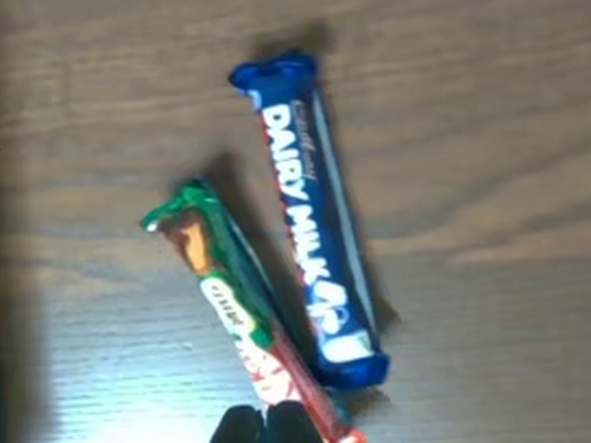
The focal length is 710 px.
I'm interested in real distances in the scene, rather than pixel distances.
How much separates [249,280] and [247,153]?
0.058 meters

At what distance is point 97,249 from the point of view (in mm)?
331

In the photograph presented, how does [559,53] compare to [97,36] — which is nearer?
[559,53]

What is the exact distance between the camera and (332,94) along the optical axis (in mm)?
312

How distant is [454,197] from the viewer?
1.010 feet

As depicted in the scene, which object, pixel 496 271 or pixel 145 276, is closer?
pixel 496 271

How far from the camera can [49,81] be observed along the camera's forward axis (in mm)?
329

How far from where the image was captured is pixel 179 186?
32.4cm

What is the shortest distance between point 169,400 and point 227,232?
88 millimetres

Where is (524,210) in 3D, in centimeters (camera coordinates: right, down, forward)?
(9.6, -0.5, 30.4)

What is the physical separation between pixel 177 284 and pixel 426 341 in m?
0.114

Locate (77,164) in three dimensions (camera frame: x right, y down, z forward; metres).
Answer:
(-0.104, -0.027, 0.330)

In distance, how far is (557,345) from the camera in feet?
1.004

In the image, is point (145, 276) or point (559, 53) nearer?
point (559, 53)

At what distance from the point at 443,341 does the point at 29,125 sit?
216mm

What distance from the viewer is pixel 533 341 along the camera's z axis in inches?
12.10

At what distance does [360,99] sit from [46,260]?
16.7 cm

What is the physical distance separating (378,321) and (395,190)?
58 millimetres

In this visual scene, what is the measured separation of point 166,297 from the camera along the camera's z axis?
1.077ft

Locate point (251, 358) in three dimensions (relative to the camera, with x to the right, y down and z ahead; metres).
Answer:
(-0.018, 0.056, 0.293)

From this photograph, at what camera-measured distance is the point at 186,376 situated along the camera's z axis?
330 mm
